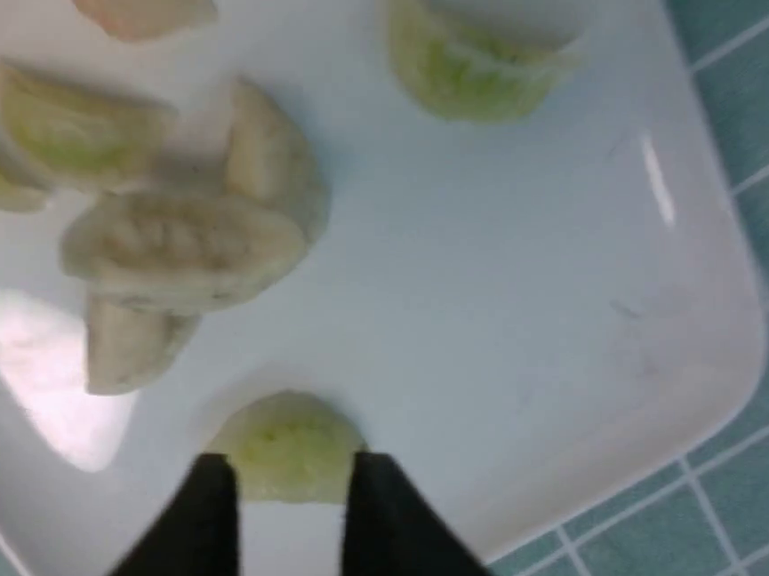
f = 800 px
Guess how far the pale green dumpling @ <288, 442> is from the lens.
~0.250 m

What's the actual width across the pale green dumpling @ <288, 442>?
~0.034 m

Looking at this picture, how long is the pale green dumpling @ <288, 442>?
~0.048 m

